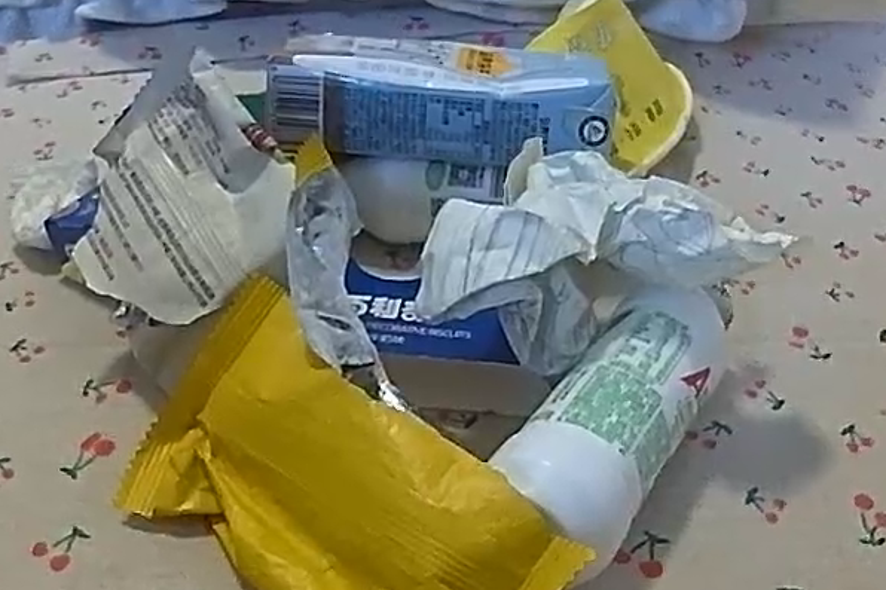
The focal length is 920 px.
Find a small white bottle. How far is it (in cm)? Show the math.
Position in the image: (610, 427)
Endpoints: (572, 370), (669, 456)
Size in the image = sqrt((669 - 572)^2 + (456 - 370)^2) = 130 px
Physical size: about 3.2 cm
Depth = focal length * physical size / size in the image = 920 * 3.2 / 130 = 22.6 cm
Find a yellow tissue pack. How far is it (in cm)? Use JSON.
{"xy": [370, 528], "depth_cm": 19.7}
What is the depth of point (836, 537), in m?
0.220
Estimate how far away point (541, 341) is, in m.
0.240
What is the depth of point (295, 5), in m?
0.497
